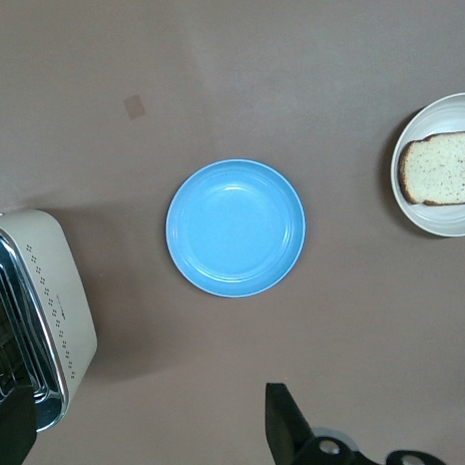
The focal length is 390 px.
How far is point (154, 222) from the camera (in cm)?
57.6
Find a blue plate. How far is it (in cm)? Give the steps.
Position in the image: (235, 226)
Edges: (165, 228), (305, 228)
Size in the image = 305 − 165 = 140 px
Physical size ≈ 20.0 cm
Distance from the camera = focal length × physical size / size in the image = 390 × 20.0 / 140 = 55.7 cm
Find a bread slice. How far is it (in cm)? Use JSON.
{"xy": [453, 165], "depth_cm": 54.6}
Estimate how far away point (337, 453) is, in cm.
10.0
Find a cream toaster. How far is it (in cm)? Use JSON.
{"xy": [50, 290], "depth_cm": 45.2}
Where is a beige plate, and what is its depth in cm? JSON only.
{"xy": [445, 218], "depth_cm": 56.4}
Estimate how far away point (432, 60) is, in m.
0.54
